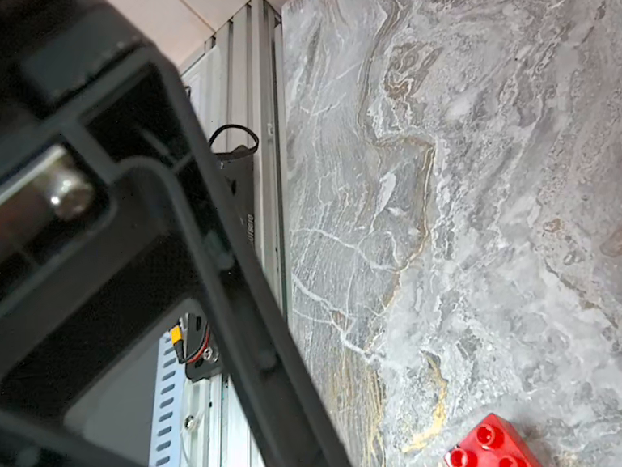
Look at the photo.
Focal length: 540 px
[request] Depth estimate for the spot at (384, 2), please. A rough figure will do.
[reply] The spot at (384, 2) is at a depth of 46 cm.
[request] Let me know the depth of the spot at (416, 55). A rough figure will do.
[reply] The spot at (416, 55) has a depth from the camera of 41 cm.
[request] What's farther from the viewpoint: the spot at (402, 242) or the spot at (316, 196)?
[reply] Seen from the camera, of the spot at (402, 242) and the spot at (316, 196) the further one is the spot at (316, 196).
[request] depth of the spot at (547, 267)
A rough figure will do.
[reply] From the viewpoint of this photo, the spot at (547, 267) is 27 cm away.
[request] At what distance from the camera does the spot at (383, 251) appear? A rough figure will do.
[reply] In this image, the depth of the spot at (383, 251) is roughly 35 cm.
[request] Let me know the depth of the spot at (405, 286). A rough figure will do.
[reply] The scene depth at the spot at (405, 286) is 33 cm.
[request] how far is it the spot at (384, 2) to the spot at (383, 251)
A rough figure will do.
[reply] The estimated distance from the spot at (383, 251) to the spot at (384, 2) is 22 cm.
